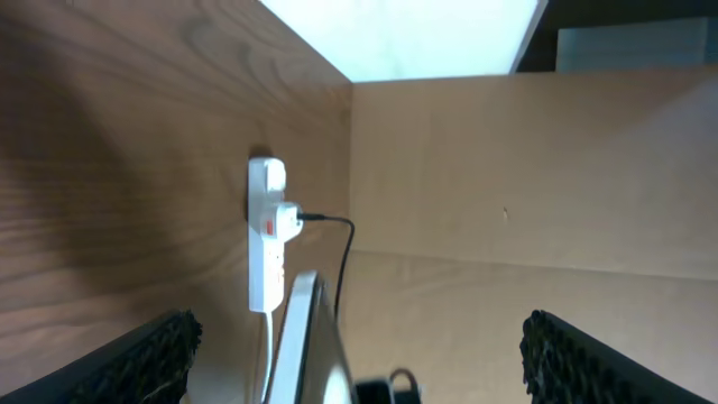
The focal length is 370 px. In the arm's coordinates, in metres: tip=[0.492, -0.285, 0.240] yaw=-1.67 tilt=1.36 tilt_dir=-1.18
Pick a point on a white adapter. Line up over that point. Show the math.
White adapter: at (275, 225)
Where the gripper would land: left of the image
Error right in the image: about 0.323 m
Error up in the image: about 0.011 m
Image right, in the arm's axes = (cos(yaw), sin(yaw)) = (cos(-1.67), sin(-1.67)) = (-0.099, -0.995)
Image up, in the arm's axes = (-sin(yaw), cos(yaw)) = (0.995, -0.099)
Move = error right * image right + error up * image up = 0.323 * (-0.099, -0.995) + 0.011 * (0.995, -0.099) = (-0.021, -0.322) m
Goal = tip + move = (0.492, -0.285) + (-0.021, -0.322) = (0.471, -0.607) m
Length of the move = sqrt((-0.021)^2 + (-0.322)^2) = 0.323 m
Already lined up (within 0.02 m)? 0.323 >= 0.02, so no
